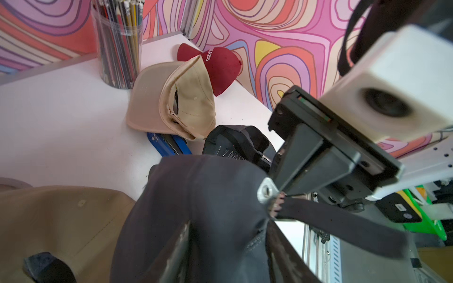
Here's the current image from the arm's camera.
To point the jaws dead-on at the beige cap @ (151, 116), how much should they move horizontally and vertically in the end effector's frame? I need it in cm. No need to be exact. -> 17 cm left and 3 cm down.
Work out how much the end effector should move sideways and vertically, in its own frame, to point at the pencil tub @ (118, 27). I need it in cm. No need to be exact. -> 20 cm left and 13 cm up.
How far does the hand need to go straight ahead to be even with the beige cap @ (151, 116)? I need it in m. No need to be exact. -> Approximately 0.28 m.
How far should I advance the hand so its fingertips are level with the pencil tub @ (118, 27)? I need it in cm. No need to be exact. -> Approximately 28 cm.
